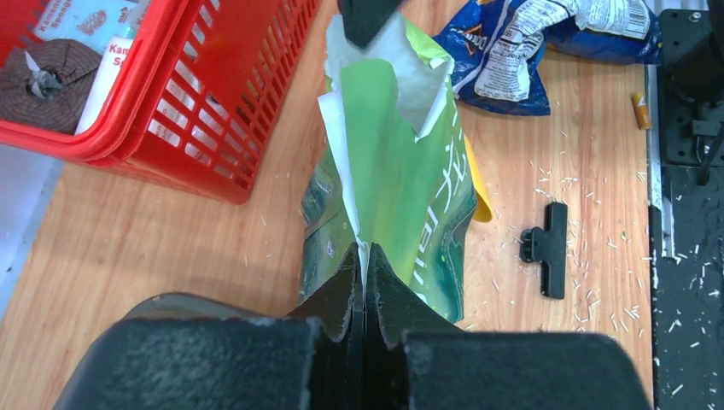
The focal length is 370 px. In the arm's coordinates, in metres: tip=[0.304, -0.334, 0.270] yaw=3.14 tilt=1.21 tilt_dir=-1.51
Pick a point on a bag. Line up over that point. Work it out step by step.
Bag: at (393, 196)
Going straight down, the gripper lands at: (365, 251)
Offset right in the picture ≈ 0.011 m
Offset up in the picture ≈ 0.024 m
Picture right, in the arm's axes = (cos(yaw), sin(yaw)) = (cos(3.14), sin(3.14)) = (-1.000, 0.002)
Picture up, in the arm's axes = (-sin(yaw), cos(yaw)) = (-0.002, -1.000)
Move = offset right × picture right + offset up × picture up = 0.011 × (-1.000, 0.002) + 0.024 × (-0.002, -1.000) = (-0.011, -0.024) m
Goal = tip + move = (0.304, -0.334) + (-0.011, -0.024) = (0.293, -0.358) m
Distance to move = √((-0.011)² + (-0.024)²) = 0.026 m
Lined up before moving (within 0.02 m)? 0.026 ≥ 0.02, so no
